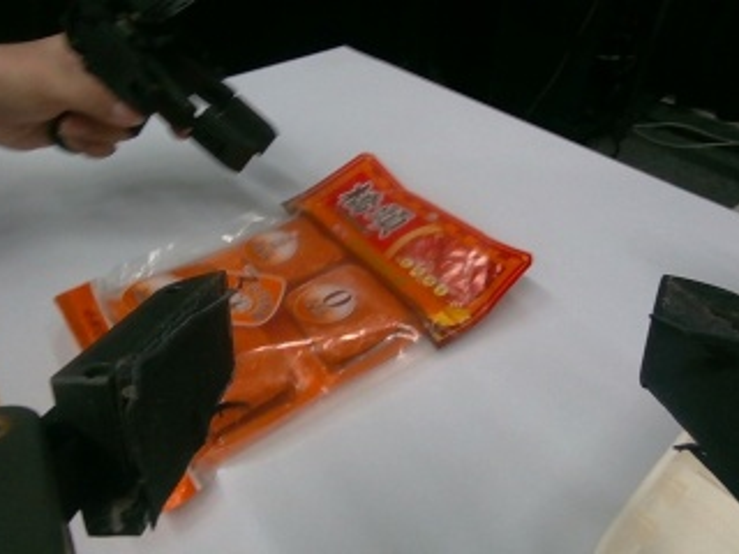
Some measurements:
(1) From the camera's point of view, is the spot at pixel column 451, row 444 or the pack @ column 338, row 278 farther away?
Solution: the pack @ column 338, row 278
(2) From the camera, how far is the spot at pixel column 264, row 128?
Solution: around 35.0 cm
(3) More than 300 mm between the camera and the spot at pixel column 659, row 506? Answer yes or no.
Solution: no
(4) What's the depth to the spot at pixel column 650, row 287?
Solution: around 33.6 cm
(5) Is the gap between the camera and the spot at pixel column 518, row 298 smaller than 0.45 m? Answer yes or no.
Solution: yes
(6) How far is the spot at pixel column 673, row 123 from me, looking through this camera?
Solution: around 185.9 cm
